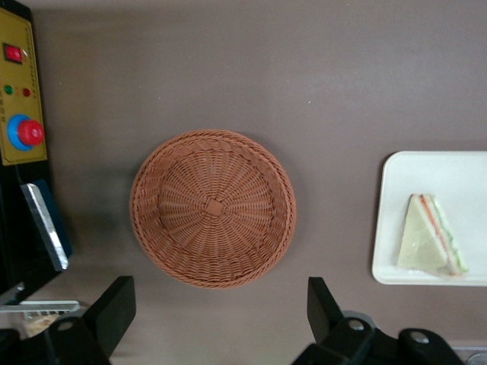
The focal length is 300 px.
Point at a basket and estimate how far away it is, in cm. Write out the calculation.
Pixel: (214, 201)
Edges: (131, 209), (295, 209)
Size in the image = 295 - 131 = 164 px
Physical size ~ 28.9 cm
Distance = focal length * physical size / size in the image = 300 * 28.9 / 164 = 52.9 cm
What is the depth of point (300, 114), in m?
0.527
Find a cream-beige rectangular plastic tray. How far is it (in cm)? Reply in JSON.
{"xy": [453, 176], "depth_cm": 53.9}
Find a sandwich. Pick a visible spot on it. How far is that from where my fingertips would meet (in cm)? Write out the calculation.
Where the fingertips would meet: at (223, 280), depth ~ 16.3 cm
Sandwich: at (430, 250), depth ~ 56.3 cm
Ahead = object depth - fingertip depth = 56.3 - 16.3 = 40.0 cm
Right of the fingertips ~ 36.7 cm
Down from the fingertips ~ 7.1 cm
Total distance = sqrt(ahead**2 + right**2 + down**2) = sqrt(40.0**2 + 36.7**2 + 7.1**2) = 54.7 cm
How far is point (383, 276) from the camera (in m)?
0.587
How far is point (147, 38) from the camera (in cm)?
50.8
